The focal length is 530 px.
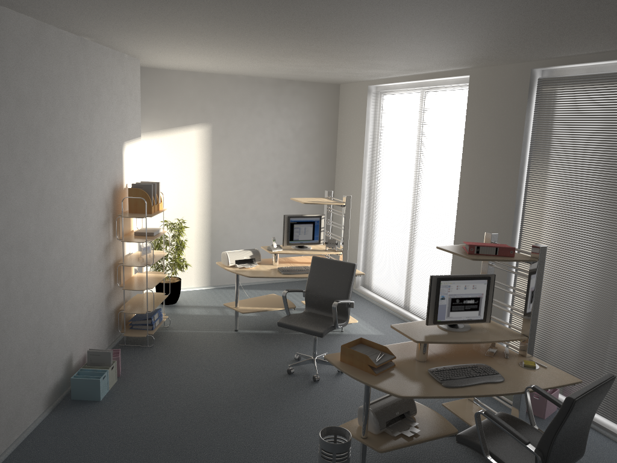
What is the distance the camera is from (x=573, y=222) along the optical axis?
4.57 meters

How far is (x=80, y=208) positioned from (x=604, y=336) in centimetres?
455

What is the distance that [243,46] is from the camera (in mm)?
4652

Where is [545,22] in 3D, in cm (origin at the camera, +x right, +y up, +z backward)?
(142, 125, -320)

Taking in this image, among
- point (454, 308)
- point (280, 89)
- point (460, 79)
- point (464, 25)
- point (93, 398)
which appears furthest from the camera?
point (280, 89)

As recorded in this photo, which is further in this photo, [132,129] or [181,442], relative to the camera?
[132,129]

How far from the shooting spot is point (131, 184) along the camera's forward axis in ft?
19.4

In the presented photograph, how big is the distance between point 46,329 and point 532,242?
14.0 feet

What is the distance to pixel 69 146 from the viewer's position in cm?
443

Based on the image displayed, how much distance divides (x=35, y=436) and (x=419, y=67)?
4.79m

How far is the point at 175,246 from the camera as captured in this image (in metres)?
6.92

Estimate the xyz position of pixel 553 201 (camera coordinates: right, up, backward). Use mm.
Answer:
(2175, 270, -4745)

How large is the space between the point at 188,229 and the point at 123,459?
13.3ft

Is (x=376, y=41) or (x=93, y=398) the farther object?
(x=93, y=398)

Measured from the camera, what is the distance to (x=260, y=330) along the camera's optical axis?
6.19 meters

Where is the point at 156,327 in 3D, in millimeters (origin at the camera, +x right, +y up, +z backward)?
(-1635, -1037, -5766)

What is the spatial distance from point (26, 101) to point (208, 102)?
3608 millimetres

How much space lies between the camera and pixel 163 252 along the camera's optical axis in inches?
236

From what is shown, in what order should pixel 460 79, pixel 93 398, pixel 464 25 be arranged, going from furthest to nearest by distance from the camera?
pixel 460 79, pixel 93 398, pixel 464 25

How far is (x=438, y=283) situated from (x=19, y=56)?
3.30m

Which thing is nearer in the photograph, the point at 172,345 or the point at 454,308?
the point at 454,308

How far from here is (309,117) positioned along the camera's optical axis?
25.8 ft

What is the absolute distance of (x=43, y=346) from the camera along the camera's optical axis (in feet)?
13.7
